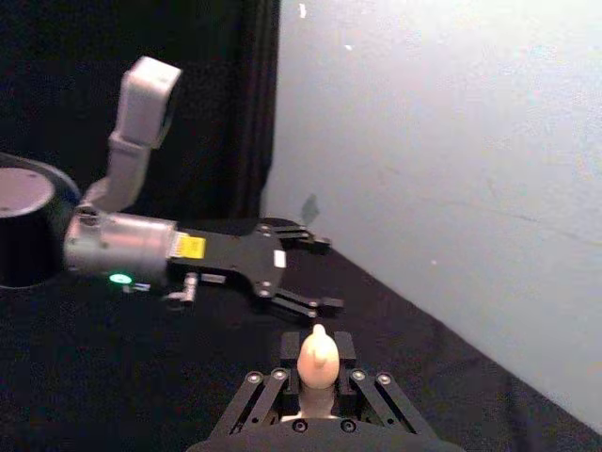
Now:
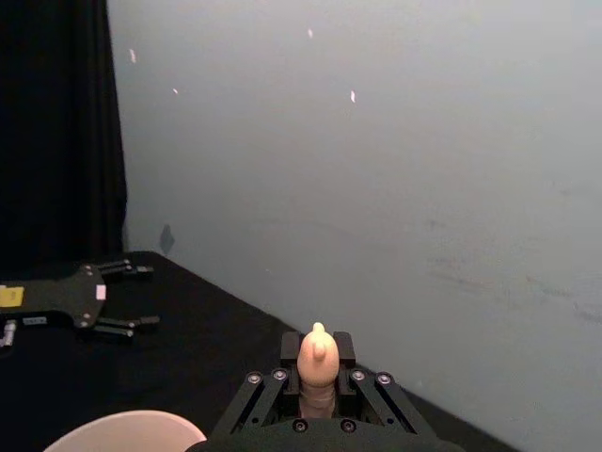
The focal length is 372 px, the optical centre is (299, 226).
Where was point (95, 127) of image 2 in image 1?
[253, 87]
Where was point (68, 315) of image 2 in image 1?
[247, 280]
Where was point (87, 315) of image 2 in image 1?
[266, 284]
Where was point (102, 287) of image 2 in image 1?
[281, 254]
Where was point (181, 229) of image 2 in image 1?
[328, 201]
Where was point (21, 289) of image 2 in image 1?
[202, 240]
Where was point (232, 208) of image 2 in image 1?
[399, 185]
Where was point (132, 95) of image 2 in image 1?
[294, 55]
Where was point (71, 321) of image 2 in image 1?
[250, 287]
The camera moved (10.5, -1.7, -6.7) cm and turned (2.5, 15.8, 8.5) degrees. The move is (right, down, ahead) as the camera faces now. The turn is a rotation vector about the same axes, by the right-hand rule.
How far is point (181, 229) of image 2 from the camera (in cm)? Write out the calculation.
Same point in image 1: (328, 201)
Lens distortion: small
Corrected for the turn = (328, 201) rotated by (-2.5, -15.8, -8.5) degrees = (222, 221)
Shift in x = 222 − 181 = 41 px
Pixels from centre = 222 − 299 = -77 px
Depth = (focal length × move right − pixels from centre × move ahead) ÷ shift = (372 × 10.5 − (-77) × (-6.7)) ÷ 41 = (3906 − 515.9) ÷ 41 = 3390.1 ÷ 41 = 82.7 cm
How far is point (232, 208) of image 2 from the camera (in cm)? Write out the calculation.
Same point in image 1: (399, 185)
Lens distortion: small
Corrected for the turn = (399, 185) rotated by (-2.5, -15.8, -8.5) degrees = (289, 196)
Shift in x = 289 − 232 = 57 px
Pixels from centre = 289 − 299 = -10 px
Depth = (focal length × move right − pixels from centre × move ahead) ÷ shift = (372 × 10.5 − (-10) × (-6.7)) ÷ 57 = (3906 − 67) ÷ 57 = 3839 ÷ 57 = 67.4 cm
